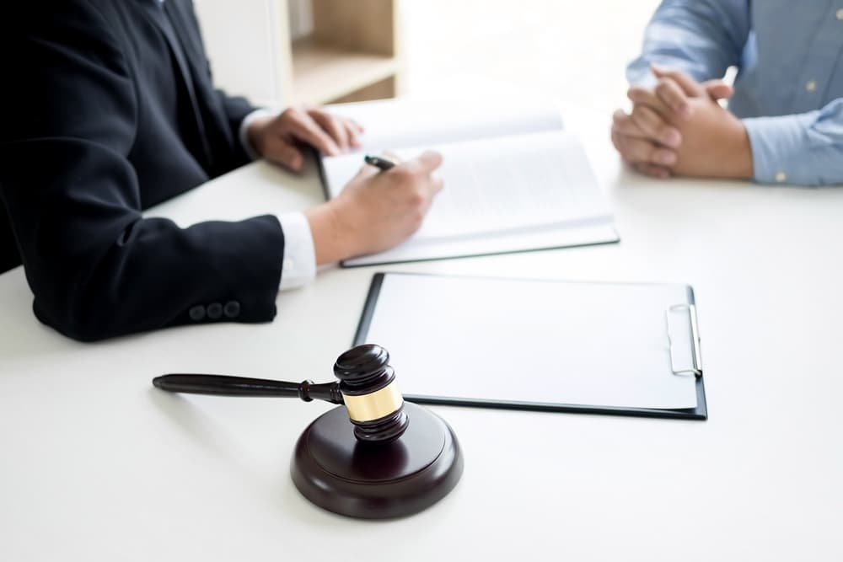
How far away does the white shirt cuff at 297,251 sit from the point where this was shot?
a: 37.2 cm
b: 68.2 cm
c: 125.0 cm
c
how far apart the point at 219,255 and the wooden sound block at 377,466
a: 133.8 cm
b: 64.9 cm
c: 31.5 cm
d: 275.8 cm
c
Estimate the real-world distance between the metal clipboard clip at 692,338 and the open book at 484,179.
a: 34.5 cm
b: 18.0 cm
a
